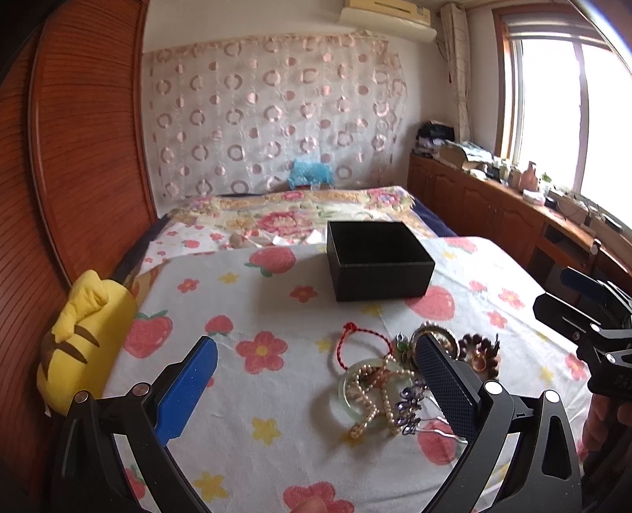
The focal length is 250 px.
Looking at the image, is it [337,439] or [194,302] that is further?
[194,302]

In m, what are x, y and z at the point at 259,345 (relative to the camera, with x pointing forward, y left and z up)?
(0.248, 0.061, -0.096)

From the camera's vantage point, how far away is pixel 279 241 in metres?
0.959

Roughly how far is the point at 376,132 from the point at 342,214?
120.4 centimetres

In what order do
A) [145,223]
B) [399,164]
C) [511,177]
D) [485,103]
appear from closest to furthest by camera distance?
[145,223] < [511,177] < [485,103] < [399,164]

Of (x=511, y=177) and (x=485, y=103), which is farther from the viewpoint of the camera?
(x=485, y=103)

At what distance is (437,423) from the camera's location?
0.537ft

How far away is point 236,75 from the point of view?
1.526m

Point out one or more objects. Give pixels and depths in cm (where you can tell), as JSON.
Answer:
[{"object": "cluttered wooden counter", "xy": [516, 212], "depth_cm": 106.2}, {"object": "red cord bracelet", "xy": [359, 340]}, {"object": "yellow plush toy", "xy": [83, 344]}, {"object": "green bangle", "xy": [371, 396]}]

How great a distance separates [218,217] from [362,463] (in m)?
1.259

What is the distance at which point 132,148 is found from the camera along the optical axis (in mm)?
853

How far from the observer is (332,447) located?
155 mm

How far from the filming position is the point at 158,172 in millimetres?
1795

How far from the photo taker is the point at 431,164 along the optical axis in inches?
72.62

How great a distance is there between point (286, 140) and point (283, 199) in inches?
32.76

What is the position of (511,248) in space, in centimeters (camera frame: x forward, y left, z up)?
(113.4, -117.4, 6.4)

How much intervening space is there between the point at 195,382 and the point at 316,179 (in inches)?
80.23

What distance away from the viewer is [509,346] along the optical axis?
0.226m
